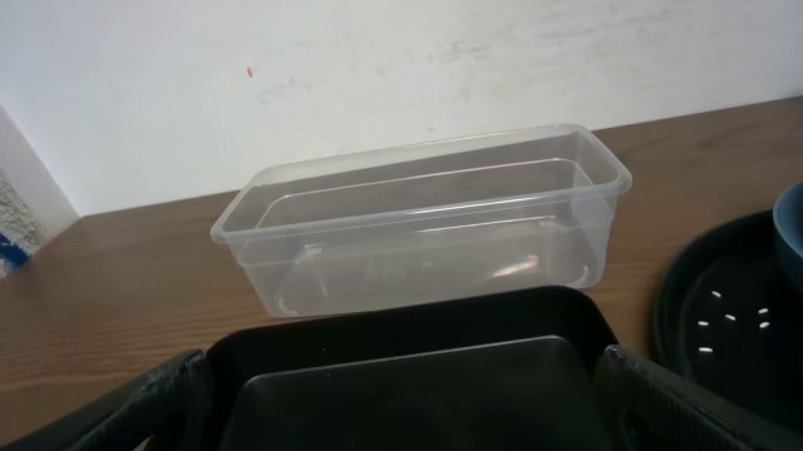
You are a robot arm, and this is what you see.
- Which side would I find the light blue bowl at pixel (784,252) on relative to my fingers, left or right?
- Going by the photo, right.
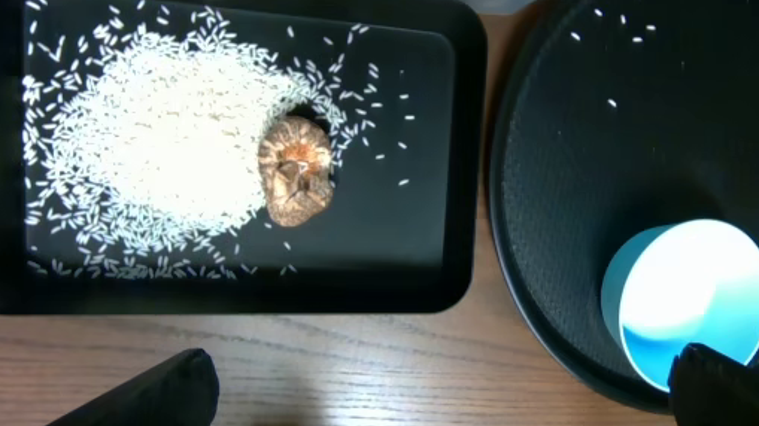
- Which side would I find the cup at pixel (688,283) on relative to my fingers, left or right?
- Going by the photo, right.
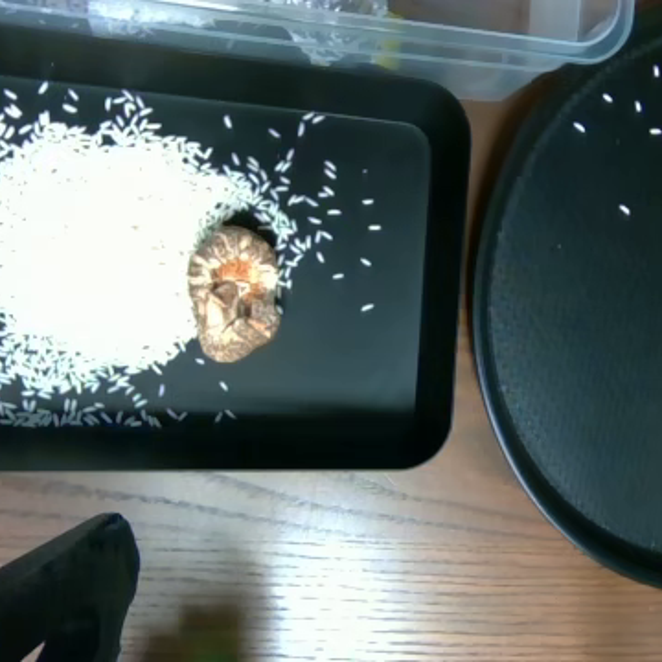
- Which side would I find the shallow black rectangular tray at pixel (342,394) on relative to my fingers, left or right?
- Going by the photo, left.
